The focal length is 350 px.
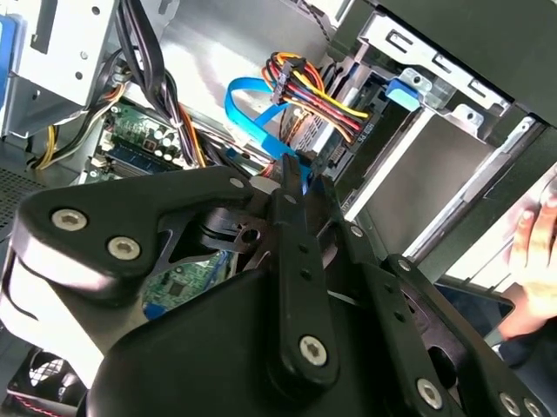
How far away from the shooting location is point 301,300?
77 millimetres

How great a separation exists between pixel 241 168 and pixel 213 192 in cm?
18.5

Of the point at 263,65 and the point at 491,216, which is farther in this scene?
the point at 263,65

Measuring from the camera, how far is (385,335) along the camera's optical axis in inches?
3.14

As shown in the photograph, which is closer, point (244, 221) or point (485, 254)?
point (244, 221)

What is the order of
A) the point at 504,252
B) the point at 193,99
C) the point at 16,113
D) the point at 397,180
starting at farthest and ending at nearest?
1. the point at 504,252
2. the point at 193,99
3. the point at 397,180
4. the point at 16,113

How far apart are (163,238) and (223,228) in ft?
0.075

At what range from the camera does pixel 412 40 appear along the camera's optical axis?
14.7 cm

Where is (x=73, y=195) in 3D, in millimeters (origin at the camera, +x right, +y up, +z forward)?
(-46, 2, 77)

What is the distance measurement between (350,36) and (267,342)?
0.130 m

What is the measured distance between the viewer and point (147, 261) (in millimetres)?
71

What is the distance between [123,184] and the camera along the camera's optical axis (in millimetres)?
88

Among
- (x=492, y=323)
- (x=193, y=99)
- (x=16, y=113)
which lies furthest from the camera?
(x=492, y=323)

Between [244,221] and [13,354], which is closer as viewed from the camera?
[244,221]

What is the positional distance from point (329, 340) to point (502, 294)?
1.600ft

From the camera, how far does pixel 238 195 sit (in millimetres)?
109

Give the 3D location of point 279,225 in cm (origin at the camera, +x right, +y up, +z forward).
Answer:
(0.1, -0.6, 10.1)

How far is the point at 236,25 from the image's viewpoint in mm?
293

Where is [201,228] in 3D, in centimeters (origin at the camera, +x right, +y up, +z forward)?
(-2.5, -0.7, 11.2)

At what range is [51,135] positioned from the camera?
11.58 inches

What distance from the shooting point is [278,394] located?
6.4 cm

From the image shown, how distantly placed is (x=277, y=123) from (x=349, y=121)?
132 mm

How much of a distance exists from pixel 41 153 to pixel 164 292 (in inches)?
7.91
